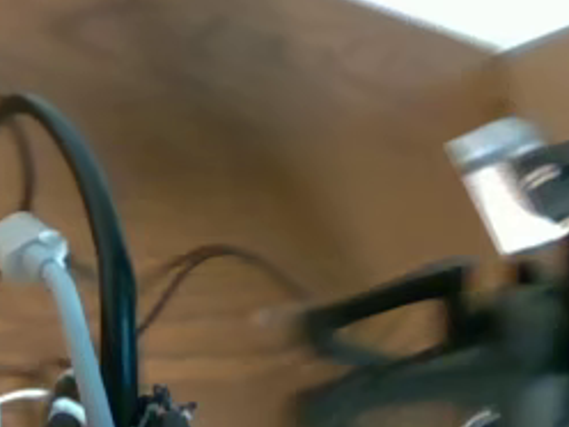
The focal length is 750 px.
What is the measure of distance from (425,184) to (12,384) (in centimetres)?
51.2

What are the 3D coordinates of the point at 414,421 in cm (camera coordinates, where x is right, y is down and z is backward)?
(4.2, 7.1, -27.3)

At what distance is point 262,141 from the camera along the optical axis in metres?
0.617

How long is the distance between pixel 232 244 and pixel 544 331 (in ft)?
1.018

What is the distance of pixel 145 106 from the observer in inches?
20.57

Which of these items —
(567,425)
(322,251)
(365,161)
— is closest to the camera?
(567,425)

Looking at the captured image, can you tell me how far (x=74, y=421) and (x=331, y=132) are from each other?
622mm

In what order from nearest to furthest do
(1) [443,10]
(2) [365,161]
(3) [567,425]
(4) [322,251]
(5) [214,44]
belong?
(3) [567,425] → (5) [214,44] → (4) [322,251] → (2) [365,161] → (1) [443,10]

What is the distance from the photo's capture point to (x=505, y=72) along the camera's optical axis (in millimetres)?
1026

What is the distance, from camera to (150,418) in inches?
3.44

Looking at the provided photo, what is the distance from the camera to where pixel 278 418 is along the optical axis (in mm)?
560

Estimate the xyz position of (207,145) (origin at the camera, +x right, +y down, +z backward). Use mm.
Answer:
(-59, -51, -564)

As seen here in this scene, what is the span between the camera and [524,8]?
2.962 feet

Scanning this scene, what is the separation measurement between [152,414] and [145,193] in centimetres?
42.6

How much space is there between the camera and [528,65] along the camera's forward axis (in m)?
1.010

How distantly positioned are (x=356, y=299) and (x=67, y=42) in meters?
0.268

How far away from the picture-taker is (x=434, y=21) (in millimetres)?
886

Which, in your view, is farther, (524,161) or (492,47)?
(492,47)

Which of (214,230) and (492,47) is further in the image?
(492,47)

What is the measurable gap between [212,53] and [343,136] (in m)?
0.168

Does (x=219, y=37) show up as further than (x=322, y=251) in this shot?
No

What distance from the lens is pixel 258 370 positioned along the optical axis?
1.817ft

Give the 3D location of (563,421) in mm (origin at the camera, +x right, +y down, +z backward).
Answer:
(85, 65, -260)
